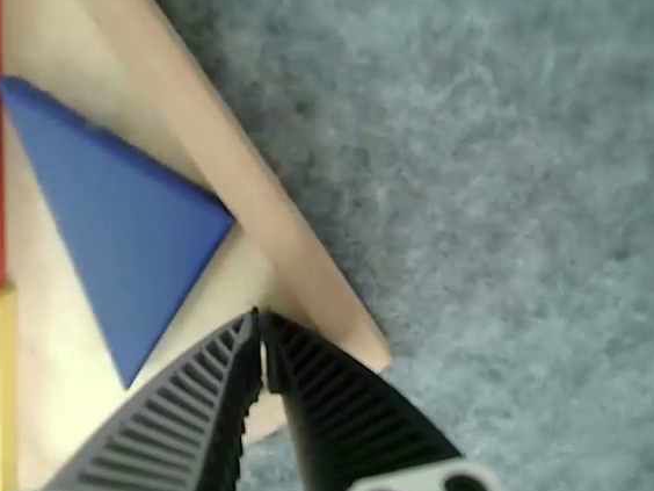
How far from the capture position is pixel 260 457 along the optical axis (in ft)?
0.443

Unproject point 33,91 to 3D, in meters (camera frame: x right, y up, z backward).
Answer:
(-0.057, 0.030, -0.100)

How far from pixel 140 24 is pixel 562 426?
13.2 centimetres

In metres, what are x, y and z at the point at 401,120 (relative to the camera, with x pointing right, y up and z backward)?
(0.015, 0.025, -0.106)

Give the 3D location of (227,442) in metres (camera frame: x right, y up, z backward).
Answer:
(-0.018, -0.036, -0.093)

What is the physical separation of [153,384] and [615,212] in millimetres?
101

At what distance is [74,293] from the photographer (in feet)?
0.384

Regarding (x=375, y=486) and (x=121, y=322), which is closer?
(x=375, y=486)

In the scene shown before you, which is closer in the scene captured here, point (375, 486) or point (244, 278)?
point (375, 486)

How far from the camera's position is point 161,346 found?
12.2 cm

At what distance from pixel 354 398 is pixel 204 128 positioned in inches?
2.26

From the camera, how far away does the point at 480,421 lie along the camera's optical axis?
0.133m

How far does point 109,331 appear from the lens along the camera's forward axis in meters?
0.112

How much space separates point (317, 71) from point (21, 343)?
0.303 feet

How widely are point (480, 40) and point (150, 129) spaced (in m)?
0.066

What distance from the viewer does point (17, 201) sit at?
0.110 metres

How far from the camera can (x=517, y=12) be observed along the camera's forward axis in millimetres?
100

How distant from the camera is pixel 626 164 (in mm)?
110

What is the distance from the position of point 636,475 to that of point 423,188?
0.099 metres

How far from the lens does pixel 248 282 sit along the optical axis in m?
0.117

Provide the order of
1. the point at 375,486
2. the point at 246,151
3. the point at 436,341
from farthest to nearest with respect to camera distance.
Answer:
the point at 436,341 → the point at 246,151 → the point at 375,486

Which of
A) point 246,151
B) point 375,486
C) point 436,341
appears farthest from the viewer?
point 436,341

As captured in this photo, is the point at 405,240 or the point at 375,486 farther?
the point at 405,240
